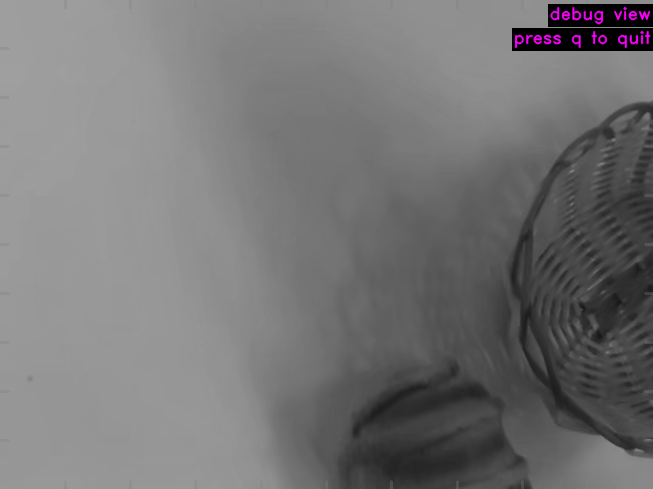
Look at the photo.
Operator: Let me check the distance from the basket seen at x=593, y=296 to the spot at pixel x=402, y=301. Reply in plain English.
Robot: The straight-line distance between the basket seen at x=593, y=296 and the spot at pixel x=402, y=301 is 7.9 cm.
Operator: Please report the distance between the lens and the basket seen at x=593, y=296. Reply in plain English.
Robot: The depth of the basket seen at x=593, y=296 is 25.5 cm.
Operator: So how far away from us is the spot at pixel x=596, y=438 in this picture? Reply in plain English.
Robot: In this image, the depth of the spot at pixel x=596, y=438 is roughly 25.5 cm.
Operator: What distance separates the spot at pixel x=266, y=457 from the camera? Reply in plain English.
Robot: The spot at pixel x=266, y=457 is at a depth of 20.7 cm.
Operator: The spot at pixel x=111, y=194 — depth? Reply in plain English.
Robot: The range from the camera to the spot at pixel x=111, y=194 is 22.0 cm.
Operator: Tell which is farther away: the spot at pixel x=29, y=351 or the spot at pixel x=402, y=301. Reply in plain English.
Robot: Looking at the spot at pixel x=29, y=351 and the spot at pixel x=402, y=301, the one further back is the spot at pixel x=402, y=301.
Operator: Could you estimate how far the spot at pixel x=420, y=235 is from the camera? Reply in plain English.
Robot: The camera's distance to the spot at pixel x=420, y=235 comes out to 26.0 cm.
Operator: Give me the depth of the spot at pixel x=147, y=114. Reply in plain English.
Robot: From the viewpoint of this photo, the spot at pixel x=147, y=114 is 23.5 cm away.
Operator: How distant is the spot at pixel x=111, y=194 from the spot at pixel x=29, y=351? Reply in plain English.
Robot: Straight-line distance, the spot at pixel x=29, y=351 to the spot at pixel x=111, y=194: 6.0 cm.
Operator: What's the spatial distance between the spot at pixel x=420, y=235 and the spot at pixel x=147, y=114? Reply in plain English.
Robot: Between the spot at pixel x=420, y=235 and the spot at pixel x=147, y=114, the distance is 11.9 cm.
